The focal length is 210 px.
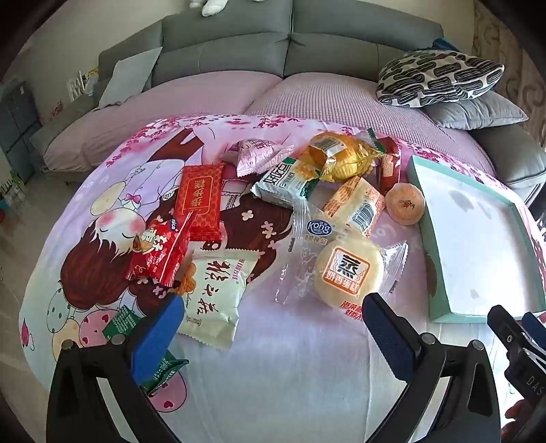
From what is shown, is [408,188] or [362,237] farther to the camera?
[408,188]

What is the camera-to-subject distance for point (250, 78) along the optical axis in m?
0.638

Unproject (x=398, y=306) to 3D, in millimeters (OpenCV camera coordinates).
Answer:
(114, 65, 157)

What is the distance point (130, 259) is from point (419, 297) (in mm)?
301

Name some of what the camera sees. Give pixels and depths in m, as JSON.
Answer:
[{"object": "snacks", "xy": [285, 183], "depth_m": 0.215}, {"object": "tray", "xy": [423, 218], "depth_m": 0.192}]

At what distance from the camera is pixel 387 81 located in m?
0.392

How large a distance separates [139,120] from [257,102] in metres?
0.384

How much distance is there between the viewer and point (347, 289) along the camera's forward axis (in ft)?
0.441

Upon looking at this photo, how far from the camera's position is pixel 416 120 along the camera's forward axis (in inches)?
14.54

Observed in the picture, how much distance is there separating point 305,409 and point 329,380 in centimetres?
3.0

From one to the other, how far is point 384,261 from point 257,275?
0.108 m

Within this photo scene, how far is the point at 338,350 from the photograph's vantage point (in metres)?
0.141

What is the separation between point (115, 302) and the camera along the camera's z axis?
16.3 cm

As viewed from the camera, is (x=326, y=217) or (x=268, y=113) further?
(x=268, y=113)

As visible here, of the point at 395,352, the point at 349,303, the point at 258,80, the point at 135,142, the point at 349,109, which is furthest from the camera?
the point at 258,80

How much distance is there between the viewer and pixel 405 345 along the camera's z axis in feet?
0.199

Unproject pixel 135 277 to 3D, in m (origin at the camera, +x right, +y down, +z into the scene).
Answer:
(-0.139, 0.044, 0.177)

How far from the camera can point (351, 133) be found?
32.3 centimetres
